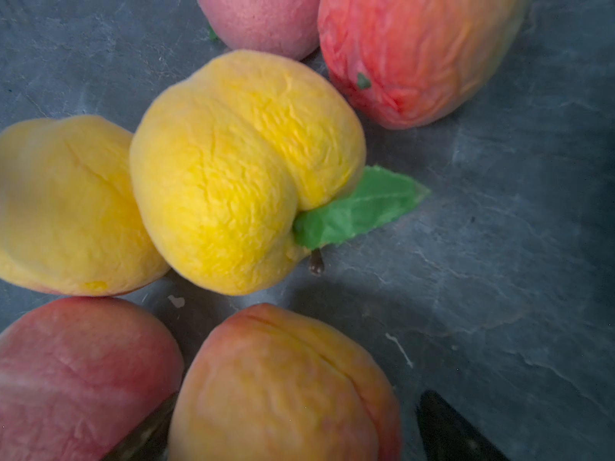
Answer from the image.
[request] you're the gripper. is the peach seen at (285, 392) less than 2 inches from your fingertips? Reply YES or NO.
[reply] YES
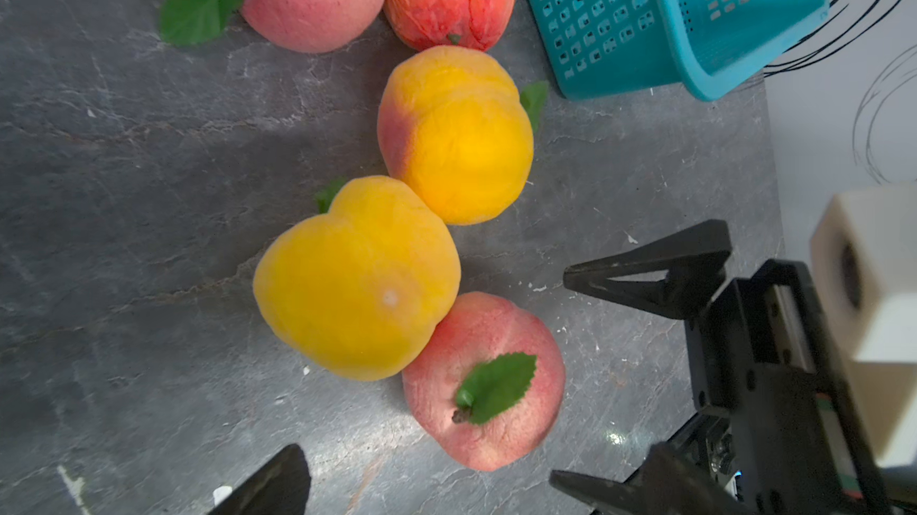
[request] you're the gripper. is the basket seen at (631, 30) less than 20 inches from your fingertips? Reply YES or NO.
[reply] YES
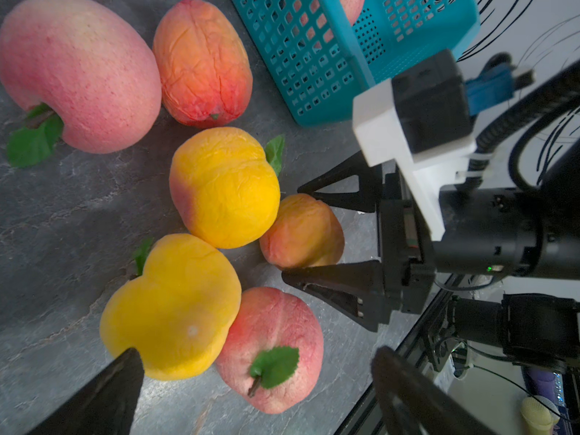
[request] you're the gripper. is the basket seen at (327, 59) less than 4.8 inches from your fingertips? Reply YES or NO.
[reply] NO
